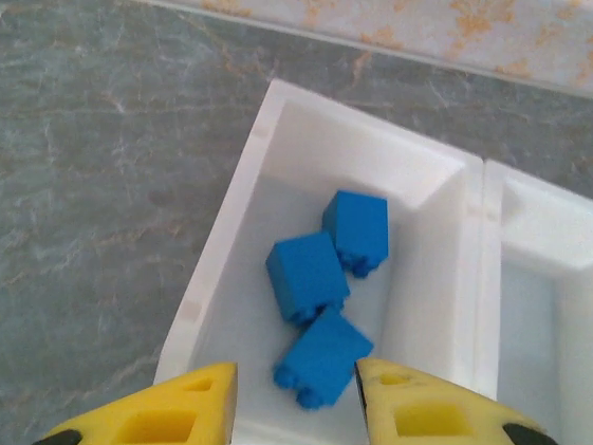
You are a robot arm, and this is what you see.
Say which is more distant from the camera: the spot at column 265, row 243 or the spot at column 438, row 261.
spot at column 265, row 243
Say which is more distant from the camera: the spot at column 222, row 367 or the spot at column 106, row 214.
spot at column 106, row 214
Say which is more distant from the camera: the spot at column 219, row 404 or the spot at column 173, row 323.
spot at column 173, row 323
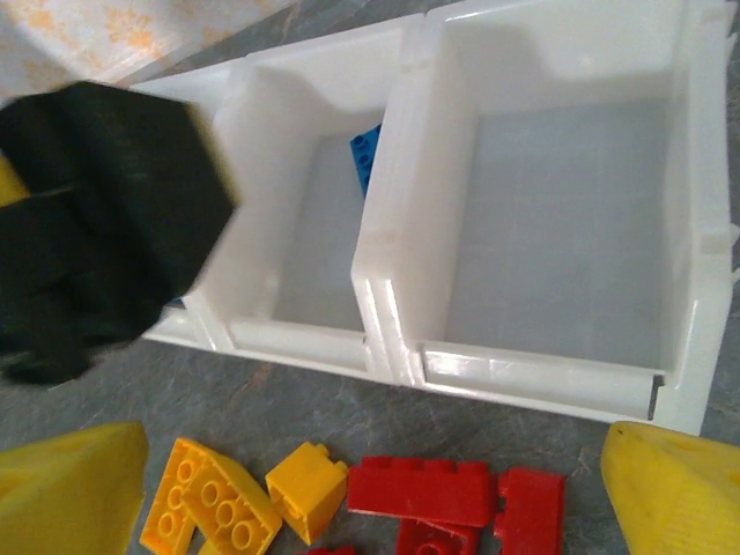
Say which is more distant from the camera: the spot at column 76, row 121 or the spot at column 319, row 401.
spot at column 319, row 401
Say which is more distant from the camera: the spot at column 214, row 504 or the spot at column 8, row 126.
spot at column 214, row 504
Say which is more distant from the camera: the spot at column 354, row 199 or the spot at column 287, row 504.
spot at column 354, row 199
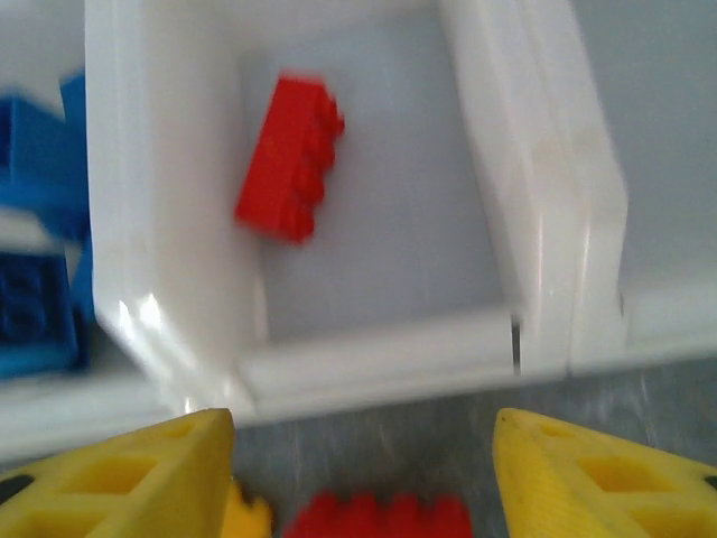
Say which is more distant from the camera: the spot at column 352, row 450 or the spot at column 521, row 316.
spot at column 352, row 450
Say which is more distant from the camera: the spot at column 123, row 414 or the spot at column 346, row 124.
spot at column 346, row 124
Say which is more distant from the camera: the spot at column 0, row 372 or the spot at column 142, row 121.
spot at column 0, row 372
